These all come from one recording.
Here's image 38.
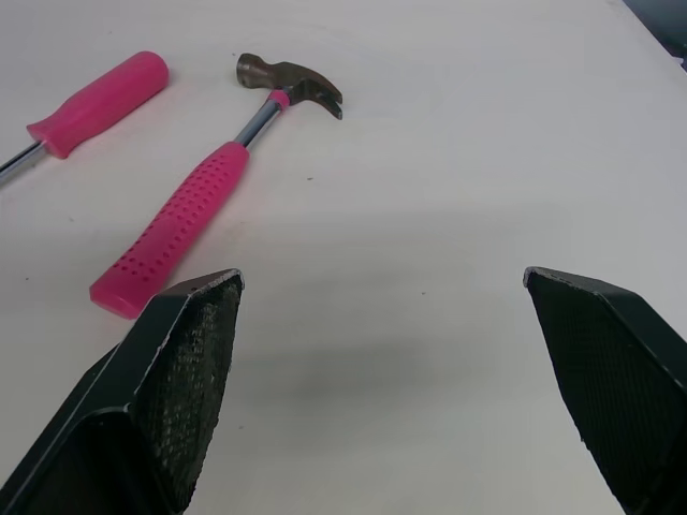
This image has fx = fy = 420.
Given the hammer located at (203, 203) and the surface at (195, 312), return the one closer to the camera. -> surface at (195, 312)
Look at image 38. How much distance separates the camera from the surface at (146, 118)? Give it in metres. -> 0.236
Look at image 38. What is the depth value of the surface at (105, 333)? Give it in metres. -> 0.164
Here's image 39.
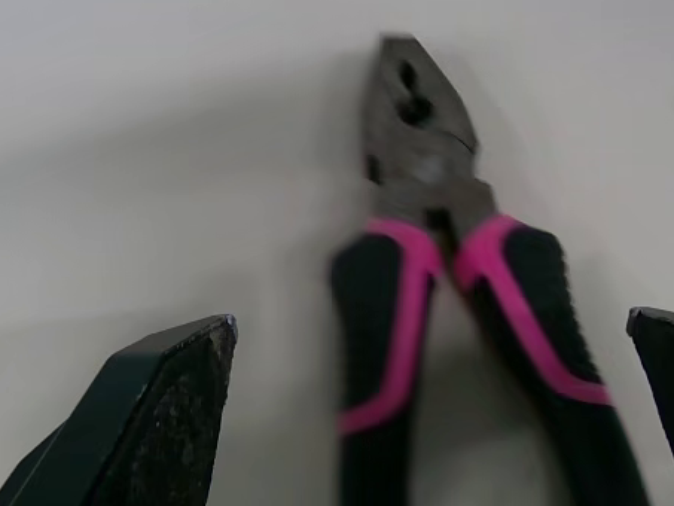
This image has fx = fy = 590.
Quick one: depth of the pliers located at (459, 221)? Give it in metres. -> 0.118
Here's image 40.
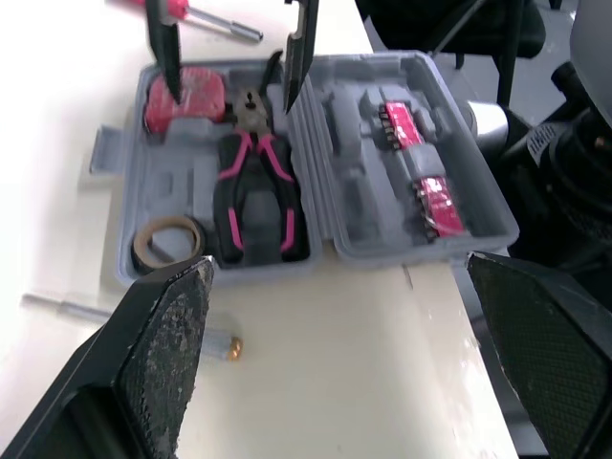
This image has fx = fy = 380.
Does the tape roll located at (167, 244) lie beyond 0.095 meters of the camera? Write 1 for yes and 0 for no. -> 1
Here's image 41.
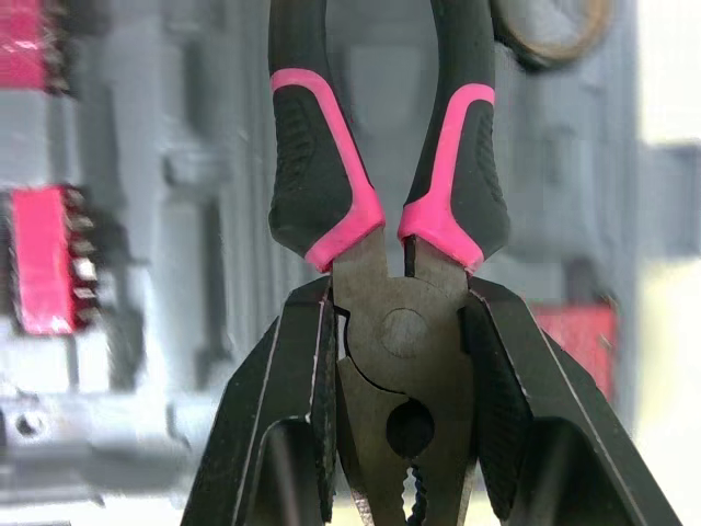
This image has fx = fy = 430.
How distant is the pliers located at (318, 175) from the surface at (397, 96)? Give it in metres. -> 0.073
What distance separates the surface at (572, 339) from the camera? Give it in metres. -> 0.144
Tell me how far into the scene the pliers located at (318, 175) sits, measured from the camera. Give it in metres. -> 0.080
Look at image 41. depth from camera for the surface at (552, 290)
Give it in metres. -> 0.146
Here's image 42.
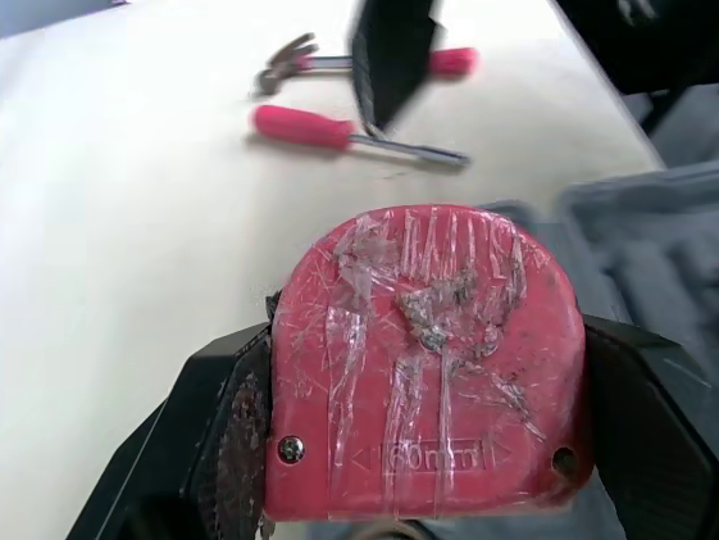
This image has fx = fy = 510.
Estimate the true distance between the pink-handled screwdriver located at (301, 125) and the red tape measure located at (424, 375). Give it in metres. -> 0.298
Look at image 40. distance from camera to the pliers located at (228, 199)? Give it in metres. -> 0.234
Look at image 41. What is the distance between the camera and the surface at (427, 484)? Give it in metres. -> 0.073
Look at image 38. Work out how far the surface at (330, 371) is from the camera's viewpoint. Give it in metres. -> 0.139
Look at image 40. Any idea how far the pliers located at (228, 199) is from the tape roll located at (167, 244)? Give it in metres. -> 0.045
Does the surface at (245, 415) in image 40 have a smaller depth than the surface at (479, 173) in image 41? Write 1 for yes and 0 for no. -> 0
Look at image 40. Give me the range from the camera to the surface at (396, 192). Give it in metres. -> 0.256
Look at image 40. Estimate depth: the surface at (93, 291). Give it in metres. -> 0.211
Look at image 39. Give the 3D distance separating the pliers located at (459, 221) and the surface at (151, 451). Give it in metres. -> 0.075
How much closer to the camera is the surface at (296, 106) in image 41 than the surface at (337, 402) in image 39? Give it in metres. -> 0.026
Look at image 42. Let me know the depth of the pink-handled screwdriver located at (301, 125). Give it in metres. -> 0.354
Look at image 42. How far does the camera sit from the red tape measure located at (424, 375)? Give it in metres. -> 0.085
